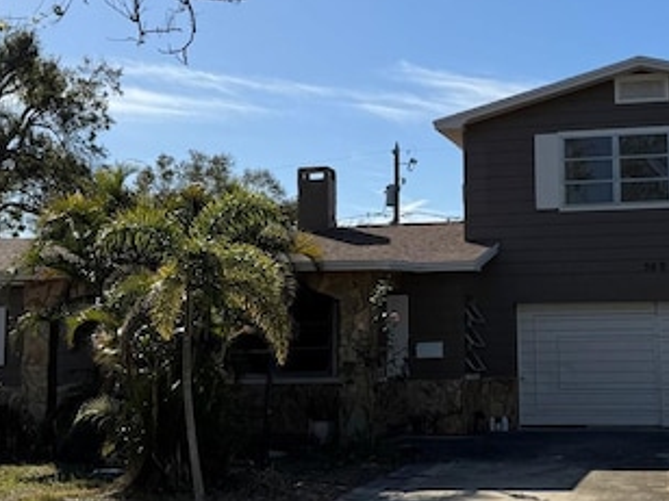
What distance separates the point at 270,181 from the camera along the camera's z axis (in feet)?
147

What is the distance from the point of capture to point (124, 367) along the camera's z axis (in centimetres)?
1132

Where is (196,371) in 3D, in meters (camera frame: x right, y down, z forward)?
(-1.44, 1.28, 11.40)

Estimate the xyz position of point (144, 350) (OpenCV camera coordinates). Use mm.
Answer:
(-1955, 1037, 11293)

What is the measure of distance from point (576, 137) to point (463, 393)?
4555 mm

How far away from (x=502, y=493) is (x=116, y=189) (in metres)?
6.61

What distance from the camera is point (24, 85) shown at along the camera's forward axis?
33.0 m

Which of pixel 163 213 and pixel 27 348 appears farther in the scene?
pixel 27 348

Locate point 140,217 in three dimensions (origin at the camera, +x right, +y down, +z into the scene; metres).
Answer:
(-1.85, -0.32, 10.39)

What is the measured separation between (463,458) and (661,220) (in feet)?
17.3

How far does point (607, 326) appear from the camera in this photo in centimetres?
1643

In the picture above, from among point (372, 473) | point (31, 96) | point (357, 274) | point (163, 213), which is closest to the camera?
point (163, 213)

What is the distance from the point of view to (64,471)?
13666 mm

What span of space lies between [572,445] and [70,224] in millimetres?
7380

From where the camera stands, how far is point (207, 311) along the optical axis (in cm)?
1052

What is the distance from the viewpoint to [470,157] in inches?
690

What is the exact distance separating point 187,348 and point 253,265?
0.99 m

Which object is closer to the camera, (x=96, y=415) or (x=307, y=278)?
(x=96, y=415)

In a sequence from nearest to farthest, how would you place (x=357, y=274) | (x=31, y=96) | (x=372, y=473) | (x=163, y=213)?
(x=163, y=213)
(x=372, y=473)
(x=357, y=274)
(x=31, y=96)

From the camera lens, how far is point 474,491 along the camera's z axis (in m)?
11.5

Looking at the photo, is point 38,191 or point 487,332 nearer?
point 487,332

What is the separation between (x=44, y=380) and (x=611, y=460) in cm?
840

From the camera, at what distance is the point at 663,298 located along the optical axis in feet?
52.3
